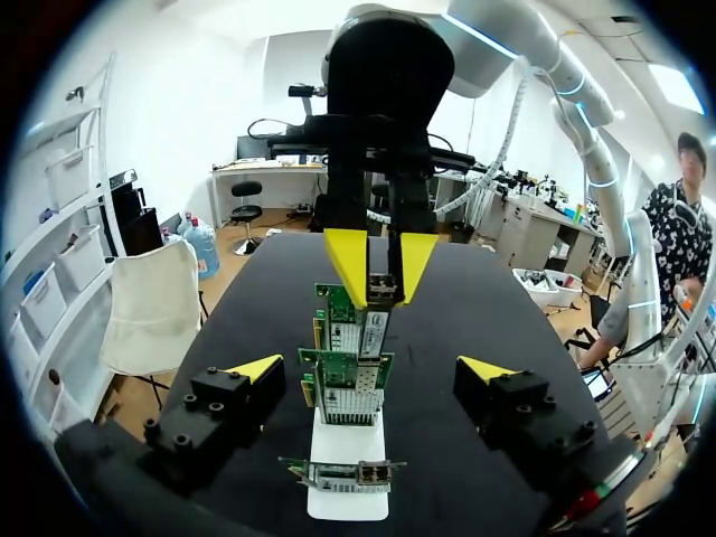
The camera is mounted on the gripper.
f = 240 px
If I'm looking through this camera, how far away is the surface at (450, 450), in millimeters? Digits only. 208
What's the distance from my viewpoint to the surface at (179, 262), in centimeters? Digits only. 77.9
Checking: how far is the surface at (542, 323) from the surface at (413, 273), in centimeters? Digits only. 45.6
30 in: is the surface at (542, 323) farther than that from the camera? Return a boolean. False
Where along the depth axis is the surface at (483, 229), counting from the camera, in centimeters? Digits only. 229.2
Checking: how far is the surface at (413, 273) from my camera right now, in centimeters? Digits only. 13.0
